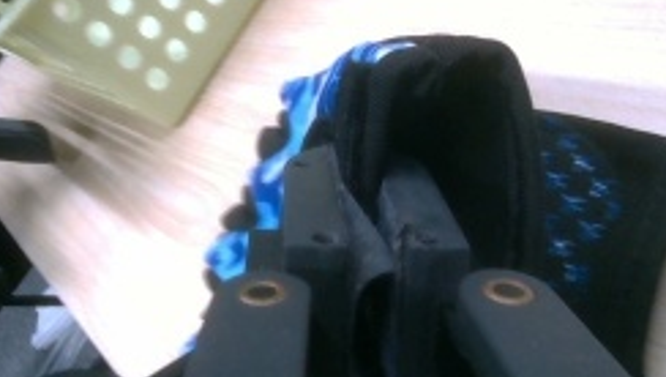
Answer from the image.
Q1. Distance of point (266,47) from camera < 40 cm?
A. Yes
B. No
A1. A. Yes

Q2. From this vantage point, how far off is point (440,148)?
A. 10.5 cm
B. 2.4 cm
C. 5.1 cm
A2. A. 10.5 cm

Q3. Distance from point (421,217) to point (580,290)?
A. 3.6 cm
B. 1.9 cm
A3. A. 3.6 cm

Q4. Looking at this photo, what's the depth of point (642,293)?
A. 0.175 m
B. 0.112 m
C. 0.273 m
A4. B. 0.112 m

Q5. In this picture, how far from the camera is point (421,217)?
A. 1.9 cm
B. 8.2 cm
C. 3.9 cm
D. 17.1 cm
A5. B. 8.2 cm

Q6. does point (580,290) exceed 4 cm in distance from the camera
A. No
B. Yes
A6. B. Yes

